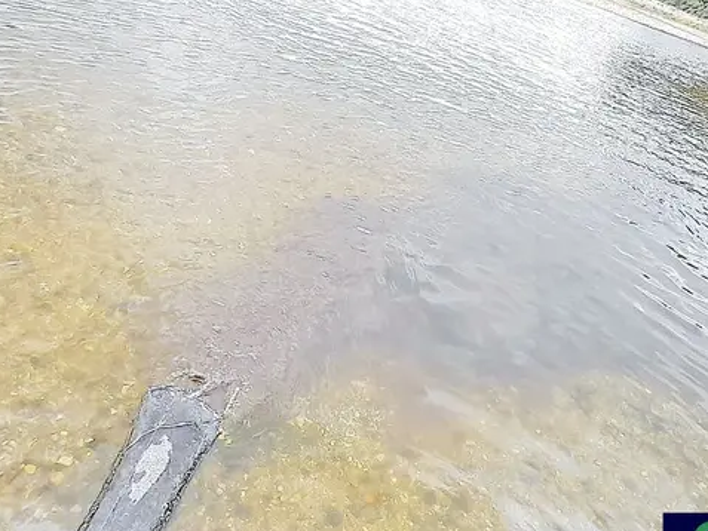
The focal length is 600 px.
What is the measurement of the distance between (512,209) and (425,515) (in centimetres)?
919

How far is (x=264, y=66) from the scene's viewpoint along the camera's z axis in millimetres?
18722

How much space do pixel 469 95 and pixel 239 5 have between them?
10159 millimetres

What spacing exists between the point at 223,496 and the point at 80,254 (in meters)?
4.46

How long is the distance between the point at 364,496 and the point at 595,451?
134 inches

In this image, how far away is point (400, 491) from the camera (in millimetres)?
6503

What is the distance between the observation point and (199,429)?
631 cm

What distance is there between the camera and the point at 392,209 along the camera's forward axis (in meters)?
12.5

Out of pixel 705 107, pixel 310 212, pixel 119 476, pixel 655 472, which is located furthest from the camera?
pixel 705 107

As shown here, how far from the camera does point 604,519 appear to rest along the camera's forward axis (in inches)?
264

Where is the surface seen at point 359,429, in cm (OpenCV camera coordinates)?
(8, 201, 721)

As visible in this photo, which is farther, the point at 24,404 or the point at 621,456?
the point at 621,456

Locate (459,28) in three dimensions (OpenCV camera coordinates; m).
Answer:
(5.73, -12.65, 32.92)

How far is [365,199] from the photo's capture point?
1259 centimetres

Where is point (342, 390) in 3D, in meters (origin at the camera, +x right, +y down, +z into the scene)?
(-0.14, 1.64, 7.74)

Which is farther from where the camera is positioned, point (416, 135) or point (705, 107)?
point (705, 107)

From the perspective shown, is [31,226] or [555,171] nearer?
[31,226]

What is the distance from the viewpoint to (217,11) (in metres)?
23.1

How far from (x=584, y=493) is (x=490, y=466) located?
1.18m

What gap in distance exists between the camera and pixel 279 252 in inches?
398

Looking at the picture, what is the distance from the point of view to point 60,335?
23.6 ft

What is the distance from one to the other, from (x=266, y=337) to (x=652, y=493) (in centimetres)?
539

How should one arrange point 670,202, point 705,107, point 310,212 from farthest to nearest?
point 705,107 → point 670,202 → point 310,212
